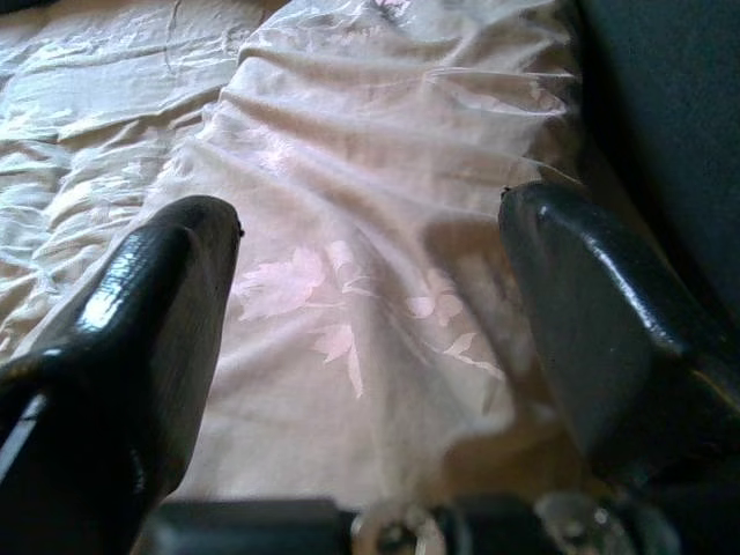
the pillowcase seen at (370, 243) distance to camera = 270 millimetres
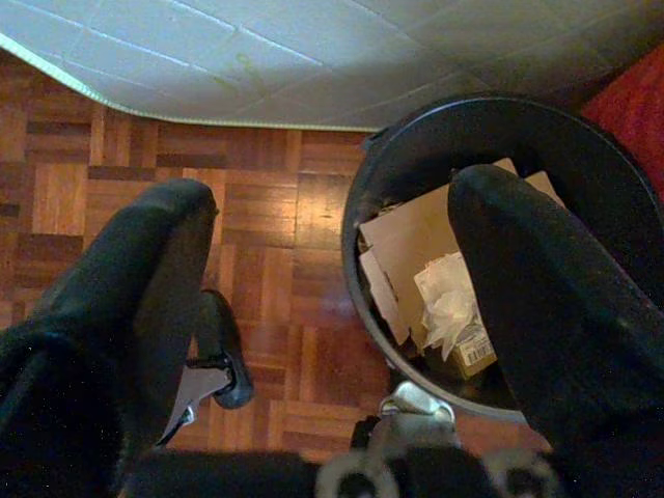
the black bin seen at (612, 187) distance to camera = 382 millimetres
